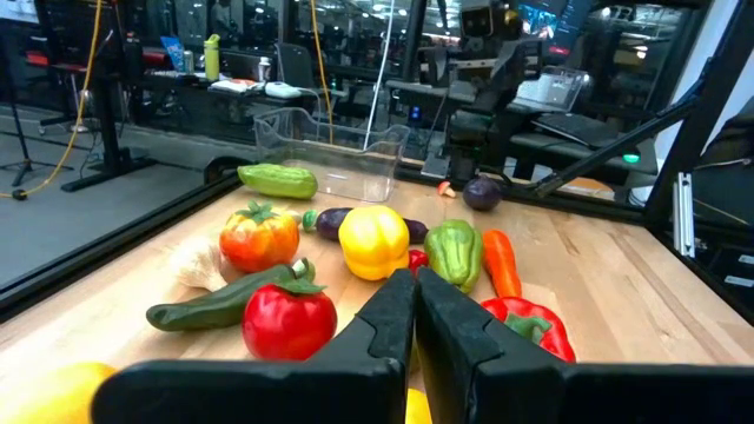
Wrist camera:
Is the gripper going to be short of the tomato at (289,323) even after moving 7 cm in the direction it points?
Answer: Yes
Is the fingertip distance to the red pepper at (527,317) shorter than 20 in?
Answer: Yes
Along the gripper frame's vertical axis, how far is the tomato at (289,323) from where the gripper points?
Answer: 11.3 cm down
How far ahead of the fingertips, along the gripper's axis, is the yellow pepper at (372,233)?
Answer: Roughly 27.9 cm
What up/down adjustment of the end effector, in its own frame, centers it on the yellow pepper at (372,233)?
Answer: 10.1 cm down
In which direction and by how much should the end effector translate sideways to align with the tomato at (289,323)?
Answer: 7.7 cm left
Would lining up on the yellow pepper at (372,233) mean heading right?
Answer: No
